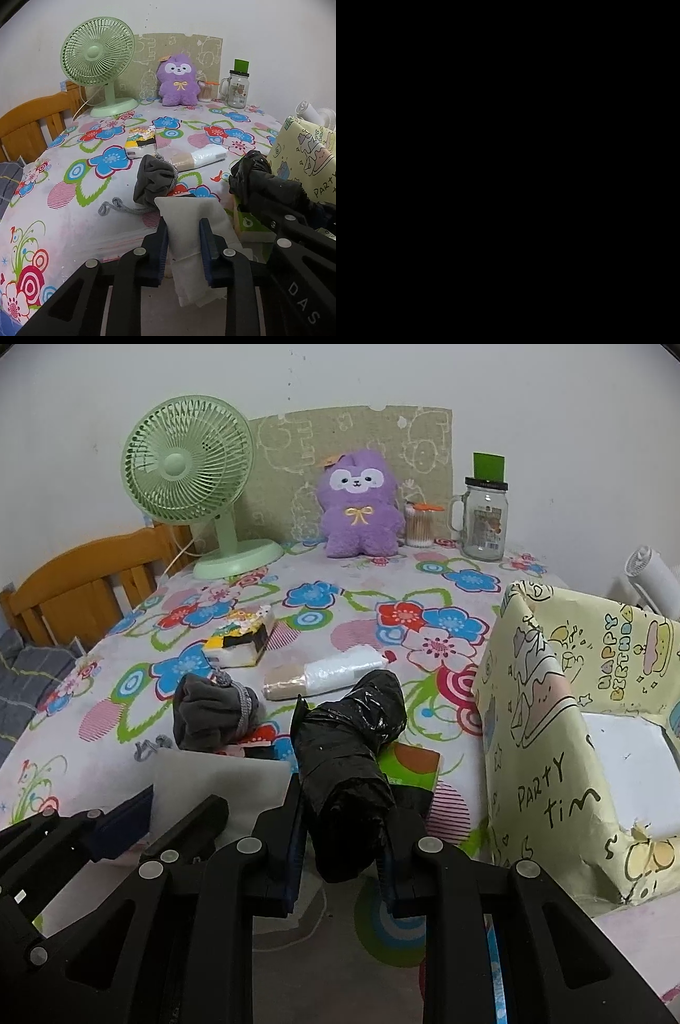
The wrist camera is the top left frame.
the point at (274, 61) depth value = 19.3 inches
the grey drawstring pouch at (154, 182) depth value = 6.1 inches
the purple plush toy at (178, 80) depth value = 18.3 inches
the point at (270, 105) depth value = 25.0 inches
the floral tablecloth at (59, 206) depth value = 7.1 inches
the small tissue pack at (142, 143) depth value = 9.9 inches
